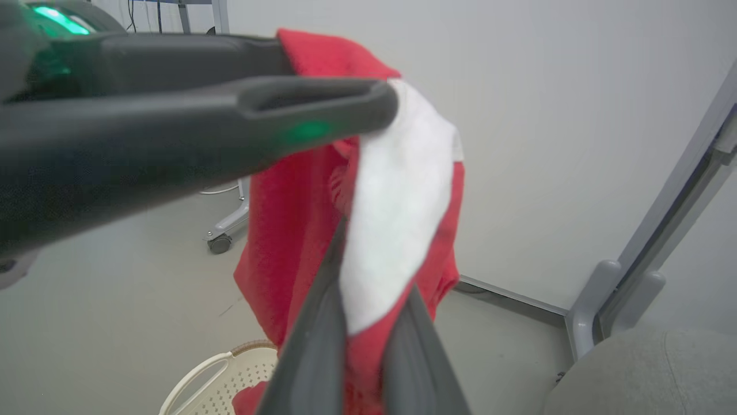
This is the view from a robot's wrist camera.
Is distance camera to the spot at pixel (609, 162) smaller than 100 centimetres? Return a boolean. True
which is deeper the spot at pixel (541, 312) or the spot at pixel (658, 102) The spot at pixel (541, 312)
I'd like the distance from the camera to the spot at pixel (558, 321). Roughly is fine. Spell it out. Seventy-two centimetres
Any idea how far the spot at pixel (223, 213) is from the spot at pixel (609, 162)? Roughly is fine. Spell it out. One hundred eleven centimetres
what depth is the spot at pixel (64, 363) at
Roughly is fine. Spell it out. Fifty-four centimetres
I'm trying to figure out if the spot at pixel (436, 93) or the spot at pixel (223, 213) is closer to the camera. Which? The spot at pixel (436, 93)
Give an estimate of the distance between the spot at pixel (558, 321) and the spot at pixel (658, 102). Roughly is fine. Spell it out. Fifty-five centimetres
